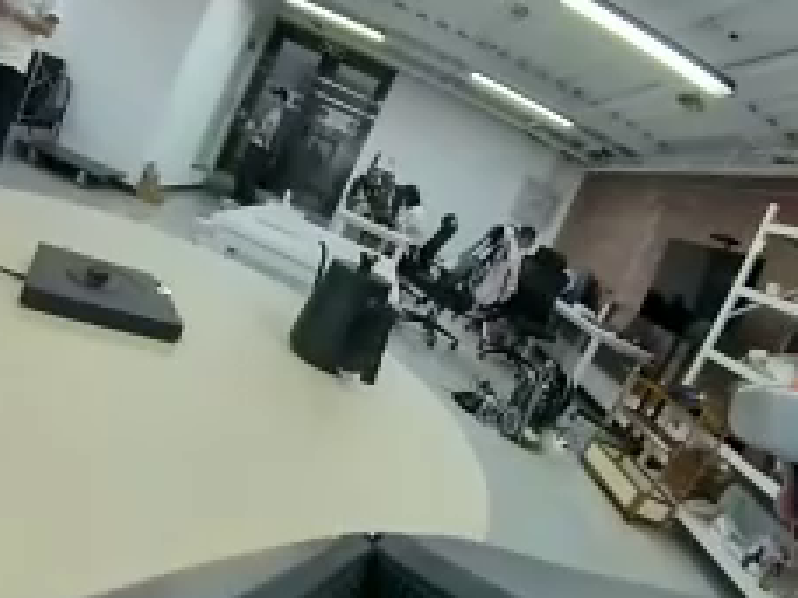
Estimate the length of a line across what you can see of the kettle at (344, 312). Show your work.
Physical size: about 13.1 cm
Endpoints: (305, 300), (388, 326)
Size in the image = sqrt((388 - 305)^2 + (326 - 300)^2) = 87 px
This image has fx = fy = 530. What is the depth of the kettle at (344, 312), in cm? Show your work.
Distance = focal length * physical size / size in the image = 530 * 13.1 / 87 = 79.8 cm
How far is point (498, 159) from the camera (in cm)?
564.0
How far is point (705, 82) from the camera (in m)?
2.884
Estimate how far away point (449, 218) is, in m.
5.434
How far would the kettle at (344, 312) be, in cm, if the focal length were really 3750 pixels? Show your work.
Distance = focal length * physical size / size in the image = 3750 * 13.1 / 87 = 564.7 cm
